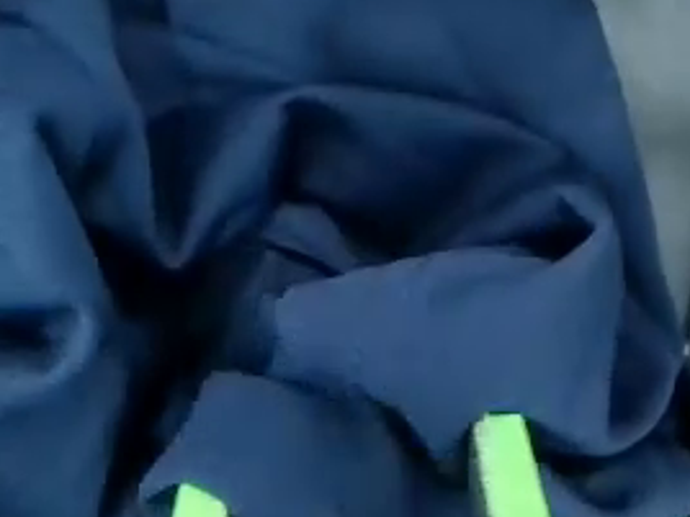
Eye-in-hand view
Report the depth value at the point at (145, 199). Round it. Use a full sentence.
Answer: From the viewpoint of this photo, the point at (145, 199) is 19 cm away.
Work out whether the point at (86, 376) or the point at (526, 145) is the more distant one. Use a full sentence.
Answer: Of the point at (86, 376) and the point at (526, 145), the one with the larger depth is the point at (526, 145).
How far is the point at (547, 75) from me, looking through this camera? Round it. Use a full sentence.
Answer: Seen from the camera, the point at (547, 75) lies at a depth of 22 cm.
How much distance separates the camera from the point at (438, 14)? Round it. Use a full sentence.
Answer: In this image, the depth of the point at (438, 14) is roughly 22 cm.
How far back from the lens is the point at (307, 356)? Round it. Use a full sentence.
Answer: From the look of it, the point at (307, 356) is 15 cm from the camera.
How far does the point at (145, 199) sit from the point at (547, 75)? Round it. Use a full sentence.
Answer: The estimated distance from the point at (145, 199) to the point at (547, 75) is 10 cm.
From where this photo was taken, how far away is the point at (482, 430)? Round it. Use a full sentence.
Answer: The distance between the lens and the point at (482, 430) is 14 cm.
